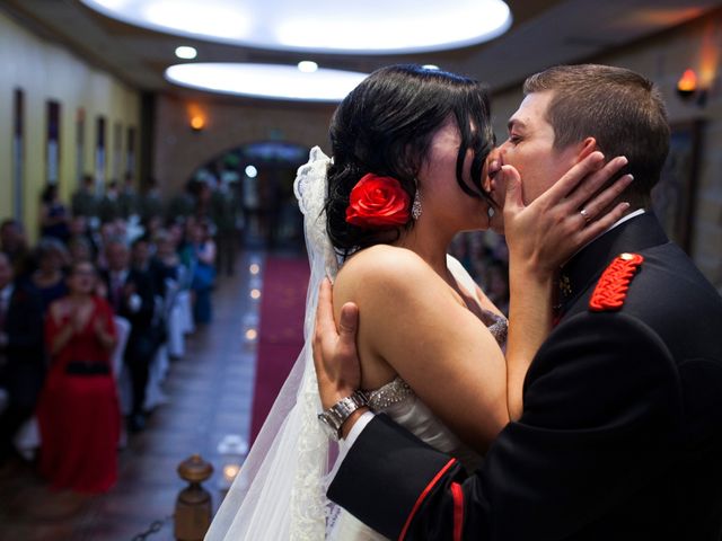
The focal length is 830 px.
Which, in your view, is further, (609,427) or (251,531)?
(251,531)

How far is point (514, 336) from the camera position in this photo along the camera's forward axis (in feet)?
5.31

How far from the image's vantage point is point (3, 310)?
579 centimetres

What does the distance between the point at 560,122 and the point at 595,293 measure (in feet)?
1.23

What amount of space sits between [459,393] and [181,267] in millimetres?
8085

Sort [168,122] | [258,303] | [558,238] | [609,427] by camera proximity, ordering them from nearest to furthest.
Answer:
[609,427] < [558,238] < [258,303] < [168,122]

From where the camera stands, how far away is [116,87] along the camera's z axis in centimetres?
1617

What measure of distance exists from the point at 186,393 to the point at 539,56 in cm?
539

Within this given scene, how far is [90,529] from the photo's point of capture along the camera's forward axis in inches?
200

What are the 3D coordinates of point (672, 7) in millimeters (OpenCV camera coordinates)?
(2596, -2192, 6883)

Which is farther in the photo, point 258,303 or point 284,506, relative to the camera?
point 258,303

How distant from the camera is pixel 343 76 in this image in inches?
507

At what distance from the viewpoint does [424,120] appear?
181 cm

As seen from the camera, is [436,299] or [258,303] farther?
[258,303]

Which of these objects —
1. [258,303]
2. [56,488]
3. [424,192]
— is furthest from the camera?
[258,303]

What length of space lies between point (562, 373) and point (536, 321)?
246 mm

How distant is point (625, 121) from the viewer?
60.6 inches

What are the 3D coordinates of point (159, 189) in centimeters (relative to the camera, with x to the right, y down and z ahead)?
(-470, -188, 1931)

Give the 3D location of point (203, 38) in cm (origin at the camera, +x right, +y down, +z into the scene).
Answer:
(-160, -235, 839)

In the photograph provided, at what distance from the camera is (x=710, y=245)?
23.6 ft

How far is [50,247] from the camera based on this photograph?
629 cm

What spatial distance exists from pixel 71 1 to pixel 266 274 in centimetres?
985

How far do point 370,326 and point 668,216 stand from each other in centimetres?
695
